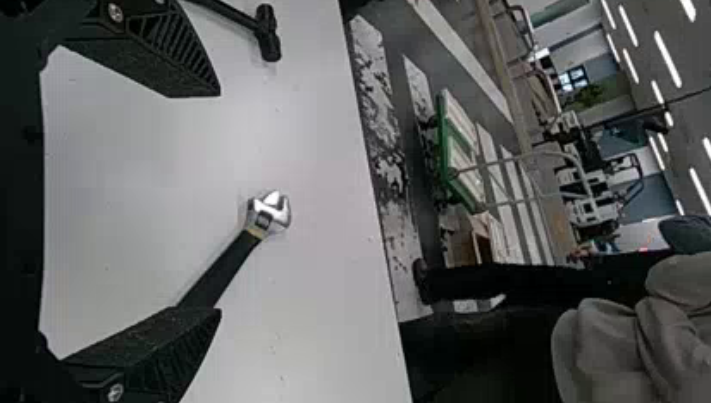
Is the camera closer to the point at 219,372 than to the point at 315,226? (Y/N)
Y
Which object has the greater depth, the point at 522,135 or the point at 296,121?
the point at 522,135
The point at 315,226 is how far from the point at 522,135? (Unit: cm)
655.0 cm
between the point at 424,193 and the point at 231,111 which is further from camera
the point at 424,193
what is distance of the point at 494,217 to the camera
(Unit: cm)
340.9 cm
